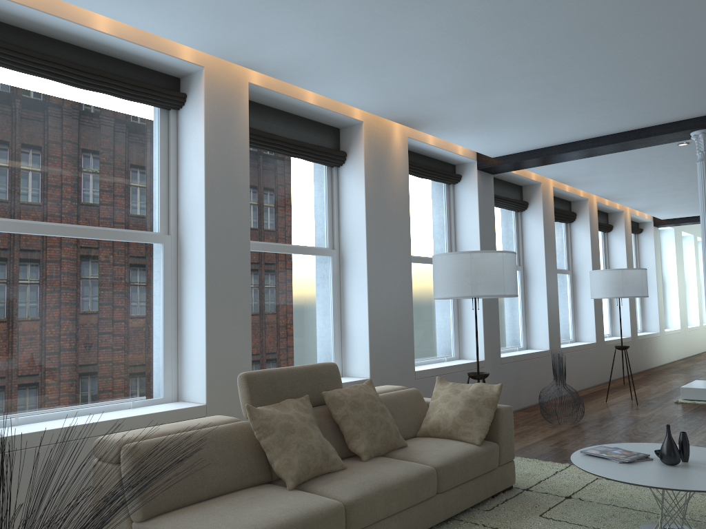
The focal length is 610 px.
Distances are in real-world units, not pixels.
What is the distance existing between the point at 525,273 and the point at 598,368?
243 cm

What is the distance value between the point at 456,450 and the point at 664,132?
395 centimetres

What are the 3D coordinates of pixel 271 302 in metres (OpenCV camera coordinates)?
(-0.67, 0.32, 5.04)

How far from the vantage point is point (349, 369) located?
5570 mm

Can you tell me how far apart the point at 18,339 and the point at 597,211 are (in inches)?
359

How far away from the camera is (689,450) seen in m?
3.60

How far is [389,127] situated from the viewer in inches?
232

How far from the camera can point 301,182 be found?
215 inches

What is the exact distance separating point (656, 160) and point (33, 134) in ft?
22.0

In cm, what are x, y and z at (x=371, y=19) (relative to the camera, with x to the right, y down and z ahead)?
(11, -145, 362)

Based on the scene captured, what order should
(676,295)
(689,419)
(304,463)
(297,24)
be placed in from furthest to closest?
(676,295) → (689,419) → (297,24) → (304,463)

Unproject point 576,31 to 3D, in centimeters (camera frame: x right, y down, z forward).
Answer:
(140, -147, 384)

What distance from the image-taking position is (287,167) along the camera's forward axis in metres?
5.34

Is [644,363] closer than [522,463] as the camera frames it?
No

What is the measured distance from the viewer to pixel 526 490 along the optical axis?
421cm

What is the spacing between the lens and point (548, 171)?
25.6 ft

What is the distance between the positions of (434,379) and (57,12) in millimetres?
4517

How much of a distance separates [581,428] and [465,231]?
2501 millimetres

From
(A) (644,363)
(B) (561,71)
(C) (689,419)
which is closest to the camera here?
(B) (561,71)

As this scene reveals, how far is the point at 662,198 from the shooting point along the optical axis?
10085mm

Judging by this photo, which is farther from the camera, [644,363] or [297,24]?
[644,363]

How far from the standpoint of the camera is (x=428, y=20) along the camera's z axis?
3647mm

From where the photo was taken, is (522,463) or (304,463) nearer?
(304,463)
